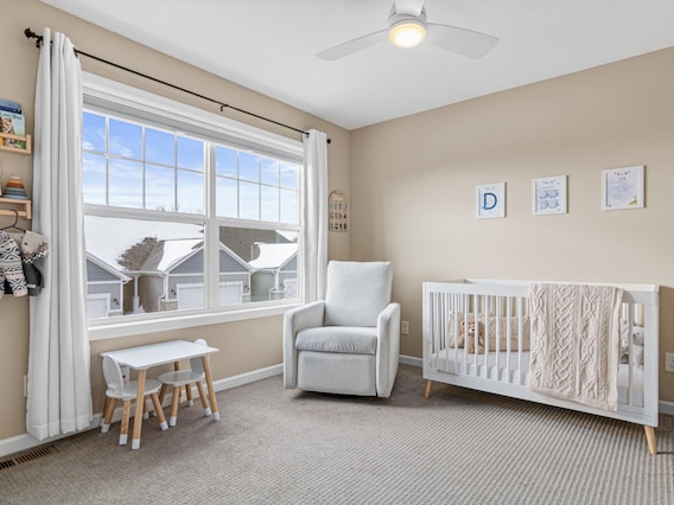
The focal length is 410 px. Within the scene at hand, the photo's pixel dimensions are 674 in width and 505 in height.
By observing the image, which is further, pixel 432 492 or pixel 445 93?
pixel 445 93

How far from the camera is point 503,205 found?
3.32 meters

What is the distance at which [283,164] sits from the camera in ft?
12.3

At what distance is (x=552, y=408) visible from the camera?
269cm

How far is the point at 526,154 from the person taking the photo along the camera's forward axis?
3.21 meters

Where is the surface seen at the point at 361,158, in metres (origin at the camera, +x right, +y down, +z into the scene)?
(0.26, -0.98, 4.28)

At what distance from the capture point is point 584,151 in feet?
9.62

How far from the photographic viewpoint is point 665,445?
2.15 metres

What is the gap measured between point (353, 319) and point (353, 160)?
6.04ft

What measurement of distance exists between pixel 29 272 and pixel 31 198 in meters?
0.40

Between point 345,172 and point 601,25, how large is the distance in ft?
8.13

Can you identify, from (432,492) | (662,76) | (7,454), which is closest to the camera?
(432,492)

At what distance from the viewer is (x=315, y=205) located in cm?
379

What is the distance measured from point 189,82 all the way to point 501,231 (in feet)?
8.69

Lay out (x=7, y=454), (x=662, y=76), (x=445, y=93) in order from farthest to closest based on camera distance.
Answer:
(x=445, y=93) > (x=662, y=76) > (x=7, y=454)

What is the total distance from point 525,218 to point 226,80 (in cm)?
257

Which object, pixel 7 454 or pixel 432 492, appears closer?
pixel 432 492

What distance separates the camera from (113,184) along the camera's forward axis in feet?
8.70

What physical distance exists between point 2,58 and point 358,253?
3074 millimetres

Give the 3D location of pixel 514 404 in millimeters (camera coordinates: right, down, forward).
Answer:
(1211, 1040, 2776)

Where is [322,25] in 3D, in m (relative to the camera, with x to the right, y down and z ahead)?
(-0.09, -1.33, 2.40)

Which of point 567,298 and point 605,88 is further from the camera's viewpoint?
point 605,88

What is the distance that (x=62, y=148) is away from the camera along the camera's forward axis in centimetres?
222
